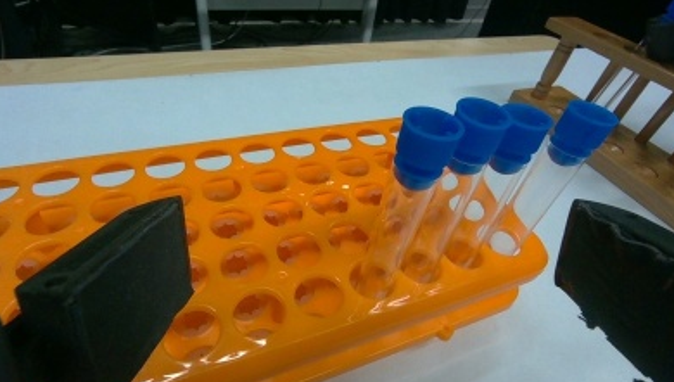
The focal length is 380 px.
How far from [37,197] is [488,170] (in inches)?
7.19

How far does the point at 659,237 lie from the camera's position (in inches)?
2.61

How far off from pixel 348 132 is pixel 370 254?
102mm

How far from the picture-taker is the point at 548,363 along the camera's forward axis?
0.593 feet

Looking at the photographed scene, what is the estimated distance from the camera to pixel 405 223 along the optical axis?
0.396 feet

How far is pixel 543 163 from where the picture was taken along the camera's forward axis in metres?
0.141

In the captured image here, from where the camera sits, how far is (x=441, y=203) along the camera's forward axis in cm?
12.9

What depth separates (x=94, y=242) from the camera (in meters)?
0.064

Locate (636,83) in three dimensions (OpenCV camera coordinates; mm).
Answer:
(258, -92, 322)

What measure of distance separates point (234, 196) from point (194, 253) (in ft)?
0.142

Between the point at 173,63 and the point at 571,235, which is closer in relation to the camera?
the point at 571,235

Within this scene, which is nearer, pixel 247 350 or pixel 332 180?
pixel 247 350

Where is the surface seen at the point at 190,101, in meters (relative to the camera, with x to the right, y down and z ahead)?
(-0.122, -0.075, 0.315)

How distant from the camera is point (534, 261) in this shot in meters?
0.165

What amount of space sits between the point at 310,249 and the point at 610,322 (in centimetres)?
10.8

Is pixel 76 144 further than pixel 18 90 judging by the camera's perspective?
No

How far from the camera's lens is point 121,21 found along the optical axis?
1.487m
